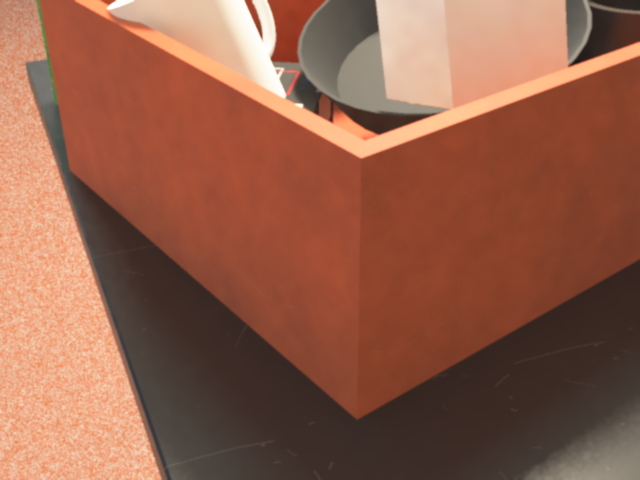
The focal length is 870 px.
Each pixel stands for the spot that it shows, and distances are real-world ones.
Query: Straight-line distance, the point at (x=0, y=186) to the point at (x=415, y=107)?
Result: 1698mm
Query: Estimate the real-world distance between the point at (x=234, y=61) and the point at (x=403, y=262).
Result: 220mm
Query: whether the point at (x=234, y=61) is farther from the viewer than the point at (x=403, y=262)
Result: yes
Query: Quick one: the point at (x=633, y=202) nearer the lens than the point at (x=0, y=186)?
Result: yes
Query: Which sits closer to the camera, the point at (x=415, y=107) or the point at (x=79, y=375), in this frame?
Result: the point at (x=415, y=107)
